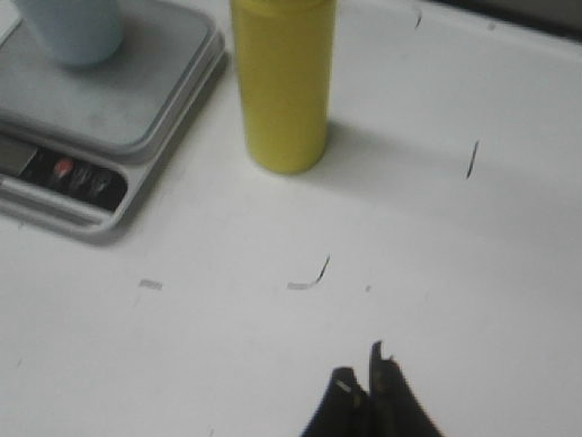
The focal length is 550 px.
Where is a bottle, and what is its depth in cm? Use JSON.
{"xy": [284, 36], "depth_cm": 31.1}
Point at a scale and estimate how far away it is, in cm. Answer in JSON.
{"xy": [88, 134], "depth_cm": 38.5}
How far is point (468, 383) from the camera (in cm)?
36.9
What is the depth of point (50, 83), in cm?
40.0
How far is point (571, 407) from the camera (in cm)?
36.7
